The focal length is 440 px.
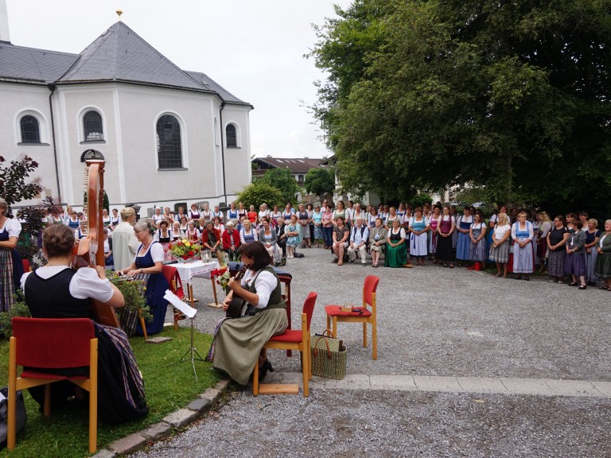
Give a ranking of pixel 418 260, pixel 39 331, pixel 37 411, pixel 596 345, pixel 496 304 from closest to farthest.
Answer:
pixel 39 331, pixel 37 411, pixel 596 345, pixel 496 304, pixel 418 260

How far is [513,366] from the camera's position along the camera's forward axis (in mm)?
5805

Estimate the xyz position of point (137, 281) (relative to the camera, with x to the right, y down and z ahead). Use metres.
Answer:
(-2.35, 0.74, 6.13)

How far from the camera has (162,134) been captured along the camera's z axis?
28.7 metres

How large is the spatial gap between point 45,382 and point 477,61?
13.2 meters

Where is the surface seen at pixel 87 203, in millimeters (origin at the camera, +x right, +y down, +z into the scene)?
(-1753, -201, 3527)

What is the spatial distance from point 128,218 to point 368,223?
9.04 metres

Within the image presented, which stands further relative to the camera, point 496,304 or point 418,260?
point 418,260

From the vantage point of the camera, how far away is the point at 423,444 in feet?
12.9

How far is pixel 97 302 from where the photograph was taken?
3736 mm

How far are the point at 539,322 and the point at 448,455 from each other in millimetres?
4973

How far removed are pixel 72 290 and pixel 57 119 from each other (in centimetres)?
2736

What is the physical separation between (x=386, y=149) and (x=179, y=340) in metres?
10.4

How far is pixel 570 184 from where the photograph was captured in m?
13.8

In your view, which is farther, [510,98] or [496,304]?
[510,98]

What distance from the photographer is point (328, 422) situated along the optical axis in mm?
4312

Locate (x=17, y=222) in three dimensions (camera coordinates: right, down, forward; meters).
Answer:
(-4.06, -0.10, 6.21)

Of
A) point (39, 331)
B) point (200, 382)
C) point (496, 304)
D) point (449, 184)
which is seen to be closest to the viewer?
point (39, 331)

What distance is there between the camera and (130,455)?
3678mm

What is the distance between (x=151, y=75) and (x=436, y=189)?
20.4 metres

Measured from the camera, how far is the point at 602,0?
1212 centimetres

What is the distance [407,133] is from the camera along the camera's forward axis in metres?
14.2

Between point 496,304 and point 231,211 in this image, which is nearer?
point 496,304
